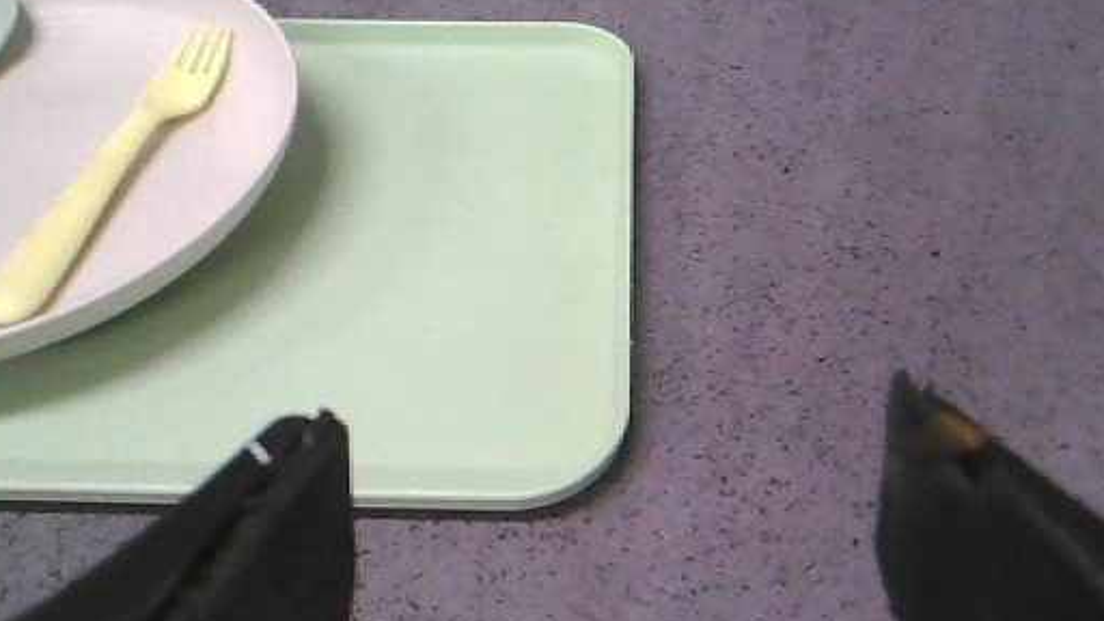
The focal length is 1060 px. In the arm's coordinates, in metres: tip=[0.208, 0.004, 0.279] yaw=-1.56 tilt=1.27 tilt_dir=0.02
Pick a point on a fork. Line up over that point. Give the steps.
Fork: at (22, 283)
Going straight down, the gripper lands: below the picture
Error right in the picture ~ -0.216 m
Error up in the picture ~ 0.211 m
Picture right, in the arm's axes = (cos(yaw), sin(yaw)) = (cos(-1.56), sin(-1.56)) = (0.011, -1.000)
Picture up, in the arm's axes = (-sin(yaw), cos(yaw)) = (1.000, 0.011)
Move = error right * picture right + error up * picture up = -0.216 * (0.011, -1.000) + 0.211 * (1.000, 0.011) = (0.209, 0.218) m
Goal = tip + move = (0.208, 0.004) + (0.209, 0.218) = (0.417, 0.222) m
Length of the move = sqrt(0.209**2 + 0.218**2) = 0.302 m
Lined up before the move (within 0.02 m)? 0.302 >= 0.02, so no
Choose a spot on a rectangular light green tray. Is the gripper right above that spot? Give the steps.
Rectangular light green tray: at (419, 283)
Going straight down, the gripper lands: below the picture
Error right in the picture ~ -0.074 m
Error up in the picture ~ 0.211 m
Picture right, in the arm's axes = (cos(yaw), sin(yaw)) = (cos(-1.56), sin(-1.56)) = (0.011, -1.000)
Picture up, in the arm's axes = (-sin(yaw), cos(yaw)) = (1.000, 0.011)
Move = error right * picture right + error up * picture up = -0.074 * (0.011, -1.000) + 0.211 * (1.000, 0.011) = (0.210, 0.076) m
Goal = tip + move = (0.208, 0.004) + (0.210, 0.076) = (0.418, 0.080) m
Length of the move = sqrt(0.210**2 + 0.076**2) = 0.223 m
Lined up (within 0.02 m)? 0.223 >= 0.02, so no
